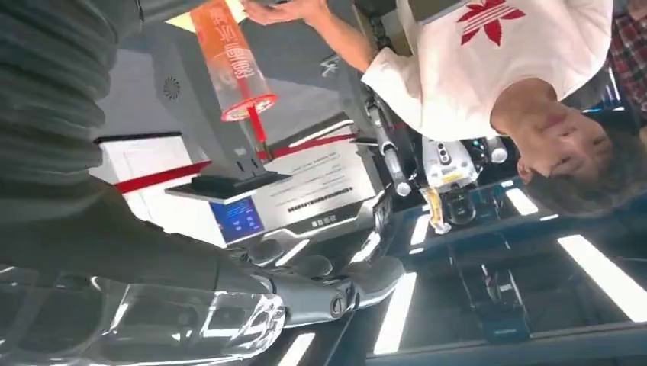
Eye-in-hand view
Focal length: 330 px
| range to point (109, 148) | 2.96 metres |
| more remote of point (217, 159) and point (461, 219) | Point (461, 219) |
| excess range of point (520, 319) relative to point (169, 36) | 0.72 metres |
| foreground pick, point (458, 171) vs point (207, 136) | Point (207, 136) |
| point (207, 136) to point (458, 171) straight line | 1.42 metres |
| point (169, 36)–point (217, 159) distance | 0.54 metres |
